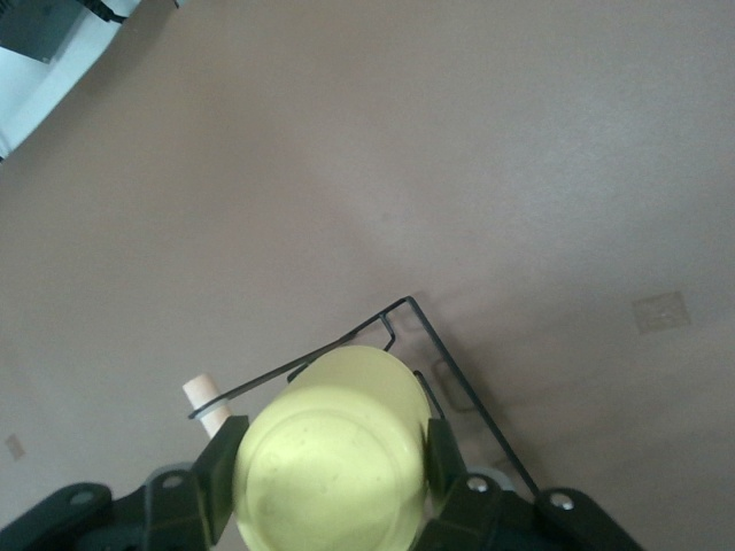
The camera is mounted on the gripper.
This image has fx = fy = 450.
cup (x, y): (334, 460)
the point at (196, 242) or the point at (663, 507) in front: The point at (663, 507)
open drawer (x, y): Not found
